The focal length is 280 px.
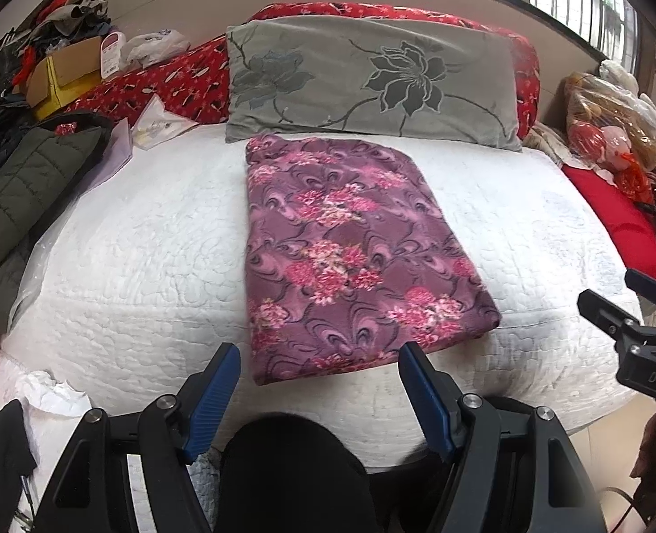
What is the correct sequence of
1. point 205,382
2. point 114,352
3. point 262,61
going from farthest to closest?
1. point 262,61
2. point 114,352
3. point 205,382

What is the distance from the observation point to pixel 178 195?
339mm

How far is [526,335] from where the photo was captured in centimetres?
22.6

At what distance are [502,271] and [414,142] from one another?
0.285 metres

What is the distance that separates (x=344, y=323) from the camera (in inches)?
8.38

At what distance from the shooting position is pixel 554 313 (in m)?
0.234

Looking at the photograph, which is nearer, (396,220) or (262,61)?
(396,220)

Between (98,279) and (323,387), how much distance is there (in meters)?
0.278

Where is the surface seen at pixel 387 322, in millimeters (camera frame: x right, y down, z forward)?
(48, 45, 215)

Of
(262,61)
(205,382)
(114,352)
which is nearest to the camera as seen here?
(205,382)

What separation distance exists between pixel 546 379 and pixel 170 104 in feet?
2.740

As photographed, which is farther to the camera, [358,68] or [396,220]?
[358,68]

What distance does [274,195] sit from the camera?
27.7 cm

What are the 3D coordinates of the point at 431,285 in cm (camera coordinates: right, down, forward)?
(9.2, 1.6, 23.3)

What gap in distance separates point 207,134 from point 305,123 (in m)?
0.228

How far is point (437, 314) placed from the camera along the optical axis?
22.0 centimetres

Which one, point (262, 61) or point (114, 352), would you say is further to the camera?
point (262, 61)

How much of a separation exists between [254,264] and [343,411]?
0.487ft

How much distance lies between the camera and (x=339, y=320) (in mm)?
214

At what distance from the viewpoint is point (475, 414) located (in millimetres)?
63

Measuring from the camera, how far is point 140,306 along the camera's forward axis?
22.4cm

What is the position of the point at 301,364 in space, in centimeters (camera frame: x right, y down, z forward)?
(-1.9, 7.1, 19.1)

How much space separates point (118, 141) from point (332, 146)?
519 millimetres
